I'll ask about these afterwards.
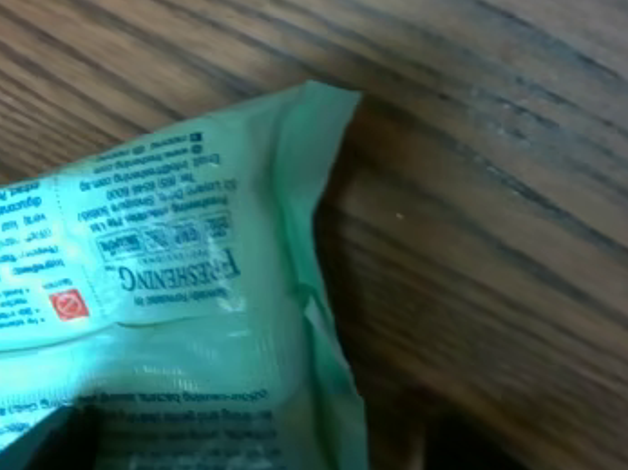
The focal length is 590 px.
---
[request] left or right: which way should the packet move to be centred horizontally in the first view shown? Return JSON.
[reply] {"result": "right"}
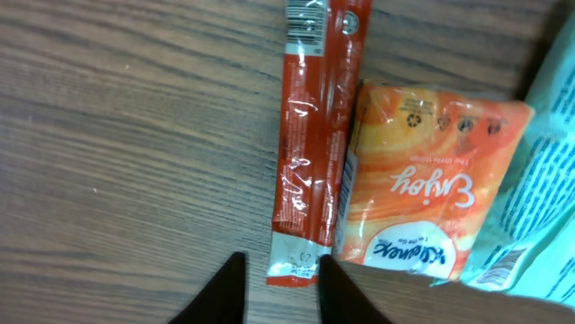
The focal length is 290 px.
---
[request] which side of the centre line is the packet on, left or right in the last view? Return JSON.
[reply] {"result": "right"}
